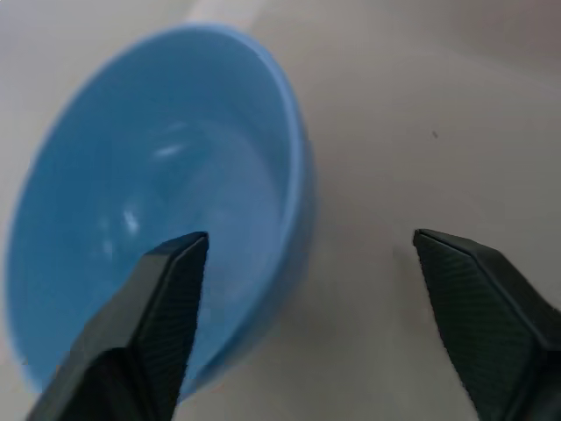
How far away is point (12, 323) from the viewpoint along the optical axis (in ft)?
0.440

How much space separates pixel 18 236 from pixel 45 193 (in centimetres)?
2.1

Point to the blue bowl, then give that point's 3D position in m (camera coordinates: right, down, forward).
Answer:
[158,219], at (-0.057, 0.004, 0.162)

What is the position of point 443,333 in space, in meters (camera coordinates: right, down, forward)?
(0.041, 0.031, 0.086)

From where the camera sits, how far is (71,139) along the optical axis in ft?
0.489

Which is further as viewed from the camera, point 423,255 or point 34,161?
point 34,161

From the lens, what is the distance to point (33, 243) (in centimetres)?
15.0

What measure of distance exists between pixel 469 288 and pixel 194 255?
0.210ft

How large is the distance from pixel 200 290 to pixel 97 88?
110mm

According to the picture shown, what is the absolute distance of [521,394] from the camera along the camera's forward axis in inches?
2.44

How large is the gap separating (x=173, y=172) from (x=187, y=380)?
0.330ft

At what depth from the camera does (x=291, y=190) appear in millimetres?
91

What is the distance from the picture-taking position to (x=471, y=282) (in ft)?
0.245

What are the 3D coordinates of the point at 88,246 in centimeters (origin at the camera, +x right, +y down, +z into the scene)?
(-8.9, 1.6, 16.0)

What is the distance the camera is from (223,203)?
0.476 ft

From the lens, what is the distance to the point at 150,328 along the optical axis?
0.201 ft

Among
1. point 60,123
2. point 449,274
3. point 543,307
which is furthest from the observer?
point 60,123

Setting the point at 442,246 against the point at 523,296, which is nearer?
the point at 523,296
